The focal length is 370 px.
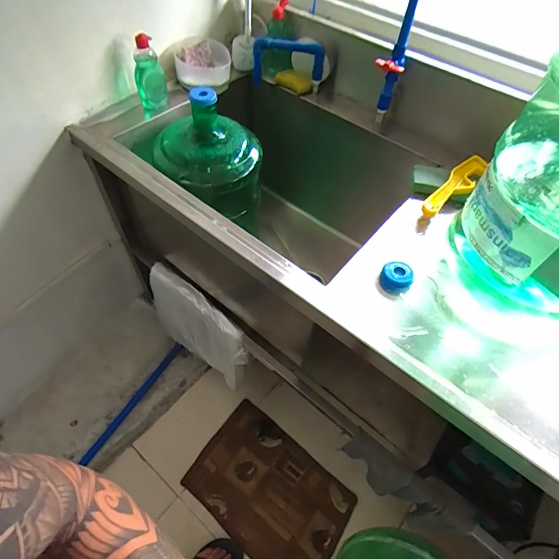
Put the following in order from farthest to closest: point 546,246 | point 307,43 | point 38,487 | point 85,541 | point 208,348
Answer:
1. point 208,348
2. point 307,43
3. point 546,246
4. point 85,541
5. point 38,487

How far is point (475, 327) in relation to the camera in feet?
1.990

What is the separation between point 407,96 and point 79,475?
1002 millimetres

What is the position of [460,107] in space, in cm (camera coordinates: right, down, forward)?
(47.3, -44.9, 95.2)

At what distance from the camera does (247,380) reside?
1.317m

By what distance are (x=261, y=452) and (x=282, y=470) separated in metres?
0.086

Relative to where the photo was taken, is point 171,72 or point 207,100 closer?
point 207,100

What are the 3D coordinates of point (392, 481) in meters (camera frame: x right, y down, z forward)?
(0.254, 0.454, 0.819)

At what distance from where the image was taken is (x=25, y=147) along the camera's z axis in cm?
70.5

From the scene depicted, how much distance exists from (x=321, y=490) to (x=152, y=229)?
100.0 centimetres

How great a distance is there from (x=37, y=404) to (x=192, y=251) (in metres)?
0.669

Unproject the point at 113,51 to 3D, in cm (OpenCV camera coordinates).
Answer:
(-37.9, -52.0, 83.3)

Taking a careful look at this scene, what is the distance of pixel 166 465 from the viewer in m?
1.180

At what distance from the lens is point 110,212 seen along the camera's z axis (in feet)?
3.088

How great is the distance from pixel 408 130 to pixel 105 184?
31.19 inches

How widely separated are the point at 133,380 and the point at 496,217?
3.806 ft

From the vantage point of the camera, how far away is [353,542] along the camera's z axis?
62.9 centimetres

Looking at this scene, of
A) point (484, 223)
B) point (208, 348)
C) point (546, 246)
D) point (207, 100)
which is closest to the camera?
point (546, 246)

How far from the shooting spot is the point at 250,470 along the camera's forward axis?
1.168 meters

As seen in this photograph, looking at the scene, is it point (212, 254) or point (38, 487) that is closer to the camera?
point (38, 487)

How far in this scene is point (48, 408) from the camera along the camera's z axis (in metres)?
1.108

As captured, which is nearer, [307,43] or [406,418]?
[307,43]

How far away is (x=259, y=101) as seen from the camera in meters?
1.073
